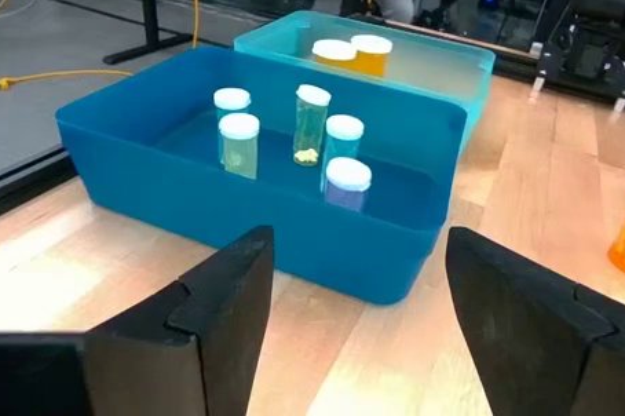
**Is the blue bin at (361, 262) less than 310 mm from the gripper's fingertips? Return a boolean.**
true

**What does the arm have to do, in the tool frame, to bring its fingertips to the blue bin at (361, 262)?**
right: 13 mm; down: 79 mm; forward: 124 mm

